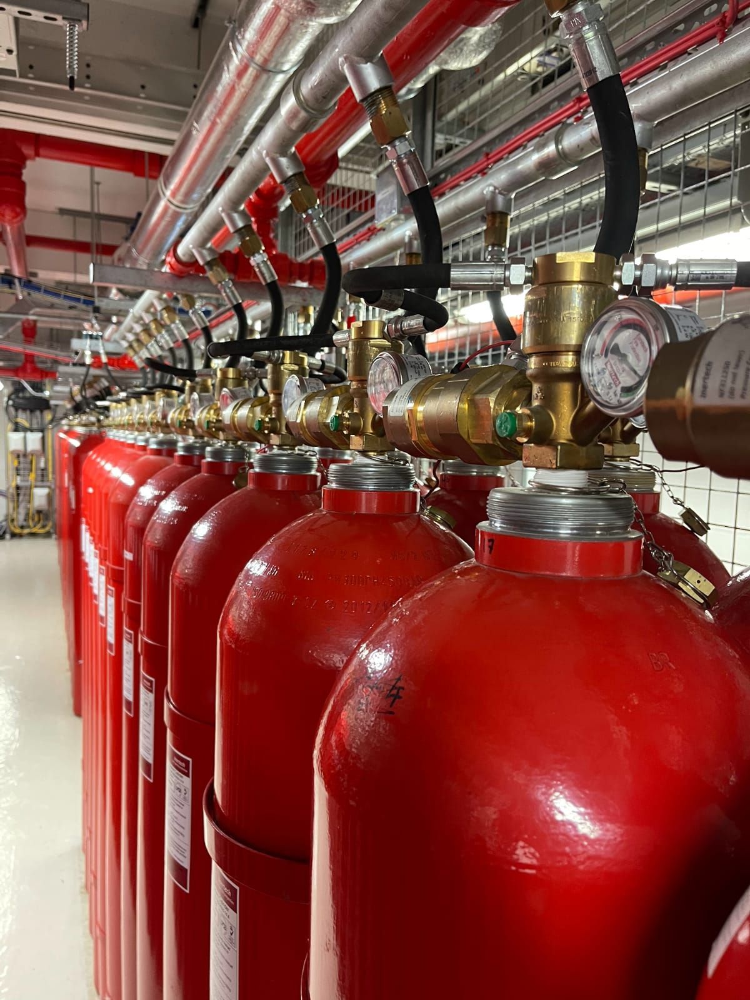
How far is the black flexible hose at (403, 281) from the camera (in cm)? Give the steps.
Opposite edges: (342, 282), (450, 277)
Actual span ≈ 7.9 cm
Span in pixels = √((450 − 342)² + (282 − 277)²) = 108 px
Focal length ≈ 790 px
Depth = focal length × actual span / span in pixels = 790 × 7.9 / 108 = 57.8 cm
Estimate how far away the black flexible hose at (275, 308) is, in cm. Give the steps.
Opposite edges: (273, 280), (276, 336)
Actual span ≈ 9.3 cm
Span in pixels = √((276 − 273)² + (336 − 280)²) = 56 px
Depth = focal length × actual span / span in pixels = 790 × 9.3 / 56 = 131.2 cm
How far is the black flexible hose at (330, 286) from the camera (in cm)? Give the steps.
Opposite edges: (334, 242), (321, 337)
Actual span ≈ 13.0 cm
Span in pixels = √((334 − 321)² + (337 − 242)²) = 96 px
Depth = focal length × actual span / span in pixels = 790 × 13.0 / 96 = 107.0 cm
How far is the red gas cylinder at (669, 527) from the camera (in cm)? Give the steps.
Opposite edges: (619, 461), (718, 591)
Actual span ≈ 18.0 cm
Span in pixels = √((718 − 619)² + (591 − 461)²) = 163 px
Depth = focal length × actual span / span in pixels = 790 × 18.0 / 163 = 87.2 cm
